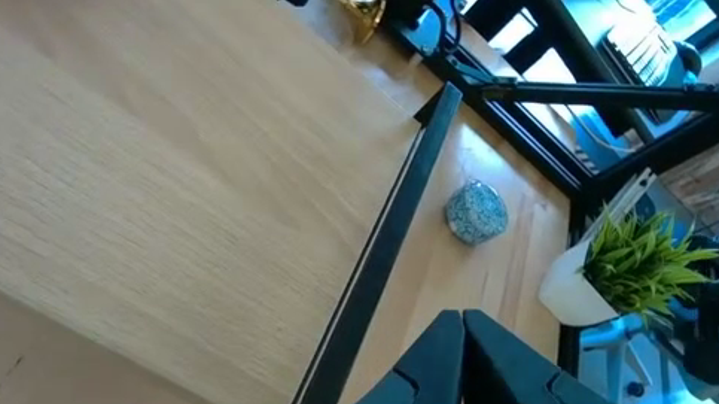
The horizontal direction the thin black bar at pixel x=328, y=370 must move in the image to reach the plant is right.
Toward the thin black bar, the plant must move in the image in this vertical direction: down.
the plant is the destination; in depth from the camera, the thin black bar goes farther
